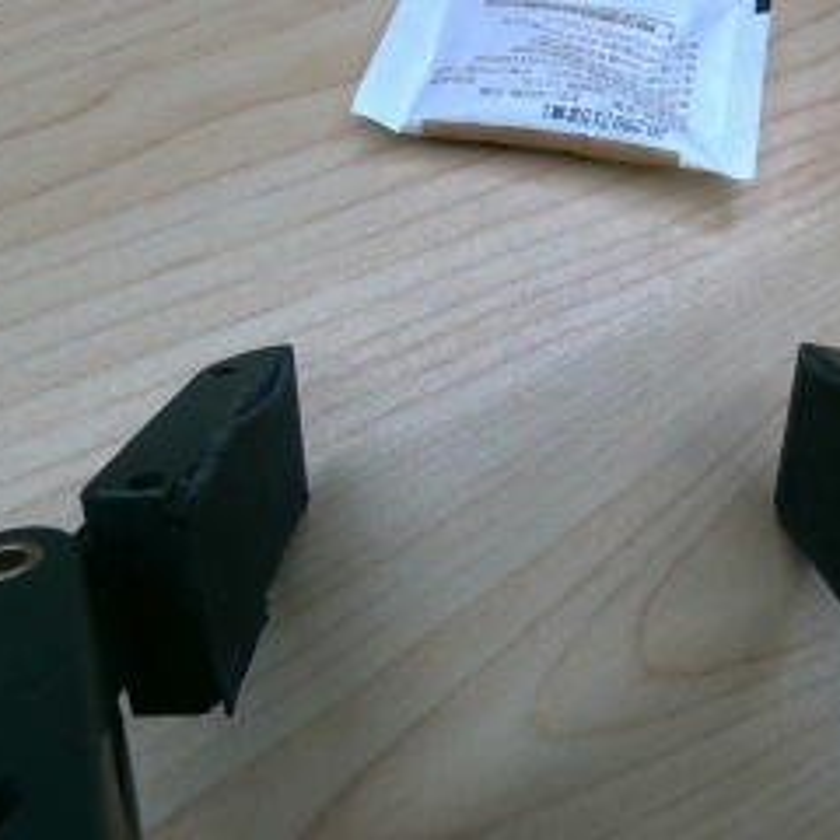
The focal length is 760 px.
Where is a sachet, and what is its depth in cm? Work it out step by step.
Pixel: (565, 82)
Endpoints: (373, 59), (760, 91)
Apparent size = sqrt((760 - 373)^2 + (91 - 59)^2) = 388 px
Actual size ≈ 6.9 cm
Depth = focal length * actual size / apparent size = 760 * 6.9 / 388 = 13.5 cm
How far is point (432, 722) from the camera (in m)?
0.093
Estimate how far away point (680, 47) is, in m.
0.136
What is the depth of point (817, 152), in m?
0.133
